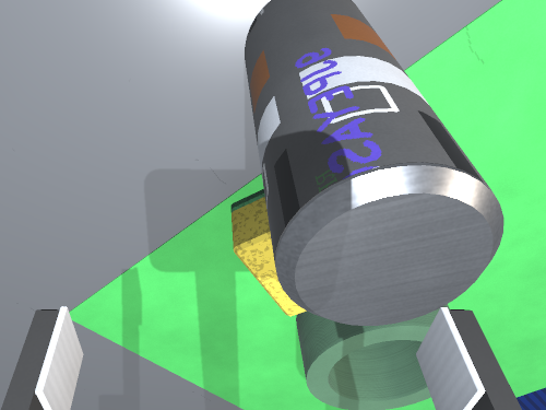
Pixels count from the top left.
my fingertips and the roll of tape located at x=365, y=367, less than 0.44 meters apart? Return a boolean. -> true
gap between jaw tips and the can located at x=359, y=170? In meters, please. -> 0.052
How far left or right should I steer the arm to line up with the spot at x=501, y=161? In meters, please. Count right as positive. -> 0.144
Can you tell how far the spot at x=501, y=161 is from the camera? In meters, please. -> 0.251
